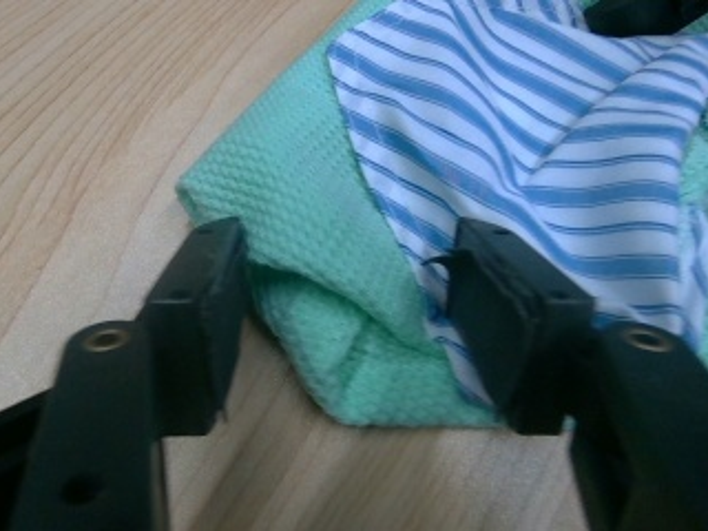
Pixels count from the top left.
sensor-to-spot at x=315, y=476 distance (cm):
9.4
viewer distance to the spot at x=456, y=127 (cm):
11.1
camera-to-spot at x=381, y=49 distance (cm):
12.4
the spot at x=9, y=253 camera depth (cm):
10.6
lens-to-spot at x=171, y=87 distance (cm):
13.5
